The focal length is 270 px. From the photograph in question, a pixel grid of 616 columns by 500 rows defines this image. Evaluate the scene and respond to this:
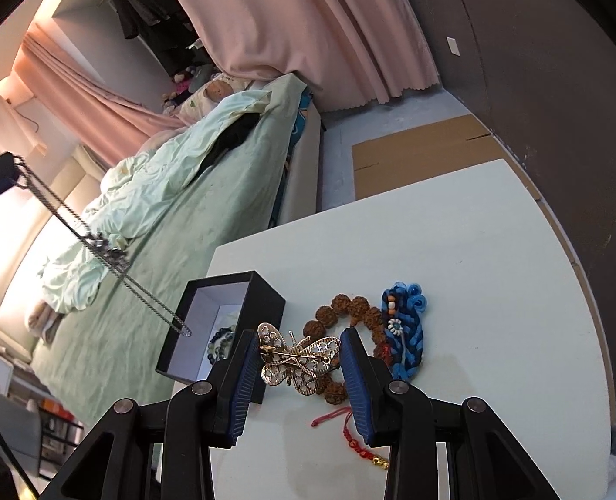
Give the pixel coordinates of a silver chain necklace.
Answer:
(119, 259)

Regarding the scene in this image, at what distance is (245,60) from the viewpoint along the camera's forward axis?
1215 mm

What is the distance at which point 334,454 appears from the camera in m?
0.162

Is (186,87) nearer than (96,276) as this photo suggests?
No

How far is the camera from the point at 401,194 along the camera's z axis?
30.7 cm

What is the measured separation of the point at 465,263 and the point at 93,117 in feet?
8.445

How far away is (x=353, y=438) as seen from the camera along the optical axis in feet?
0.542

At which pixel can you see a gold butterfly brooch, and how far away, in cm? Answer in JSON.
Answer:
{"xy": [300, 359], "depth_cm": 12.6}

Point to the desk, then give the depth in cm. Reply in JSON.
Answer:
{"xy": [489, 253], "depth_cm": 20.4}

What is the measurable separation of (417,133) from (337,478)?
137.3 centimetres

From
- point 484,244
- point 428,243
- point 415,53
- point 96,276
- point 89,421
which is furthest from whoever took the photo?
point 415,53

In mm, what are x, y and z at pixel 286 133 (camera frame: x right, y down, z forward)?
(-75, -422, 902)

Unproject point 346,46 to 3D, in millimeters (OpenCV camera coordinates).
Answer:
(231, -1154, 1181)

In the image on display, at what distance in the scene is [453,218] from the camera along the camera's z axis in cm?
24.7

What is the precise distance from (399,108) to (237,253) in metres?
1.487

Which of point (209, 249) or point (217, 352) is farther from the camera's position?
point (209, 249)

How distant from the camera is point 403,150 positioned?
112.7 cm

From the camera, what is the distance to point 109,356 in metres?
0.406

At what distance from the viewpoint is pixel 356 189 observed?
43.62 inches

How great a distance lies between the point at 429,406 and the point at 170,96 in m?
2.692

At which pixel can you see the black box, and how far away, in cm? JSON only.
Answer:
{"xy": [224, 313], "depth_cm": 32.0}
